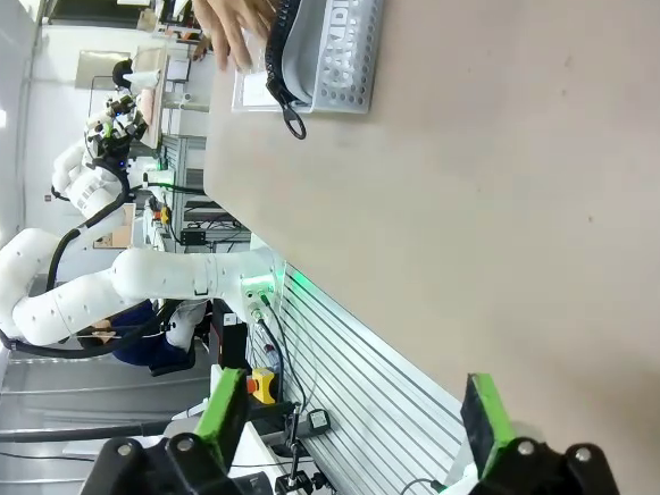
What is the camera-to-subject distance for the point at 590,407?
0.746 ft

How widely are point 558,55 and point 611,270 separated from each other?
14.6cm

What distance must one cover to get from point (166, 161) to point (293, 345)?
130.4 centimetres

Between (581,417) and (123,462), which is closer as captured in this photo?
(123,462)

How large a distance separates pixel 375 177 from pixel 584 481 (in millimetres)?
376

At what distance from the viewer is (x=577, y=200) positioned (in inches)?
9.33

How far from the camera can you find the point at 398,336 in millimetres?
401

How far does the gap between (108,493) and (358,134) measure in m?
0.420

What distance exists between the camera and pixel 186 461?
87mm

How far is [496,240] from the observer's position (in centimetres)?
30.2

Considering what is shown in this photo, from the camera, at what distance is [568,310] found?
0.250m

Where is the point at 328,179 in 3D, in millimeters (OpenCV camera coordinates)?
(-1, -83, 504)

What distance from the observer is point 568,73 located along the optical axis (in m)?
0.224

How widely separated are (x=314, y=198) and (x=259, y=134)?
0.755 ft

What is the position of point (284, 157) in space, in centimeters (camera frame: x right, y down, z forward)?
(-6.7, -13.5, 60.5)

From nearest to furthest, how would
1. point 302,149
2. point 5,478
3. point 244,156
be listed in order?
point 302,149, point 244,156, point 5,478

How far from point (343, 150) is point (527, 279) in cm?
26.8

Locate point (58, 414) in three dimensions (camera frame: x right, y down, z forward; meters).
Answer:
(-1.795, 1.097, 2.169)

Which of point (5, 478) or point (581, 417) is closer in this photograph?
point (581, 417)

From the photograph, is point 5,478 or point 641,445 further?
point 5,478

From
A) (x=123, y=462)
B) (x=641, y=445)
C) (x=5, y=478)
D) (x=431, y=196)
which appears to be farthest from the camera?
(x=5, y=478)

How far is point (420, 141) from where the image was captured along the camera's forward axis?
36.4 centimetres

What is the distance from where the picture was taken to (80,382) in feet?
8.075
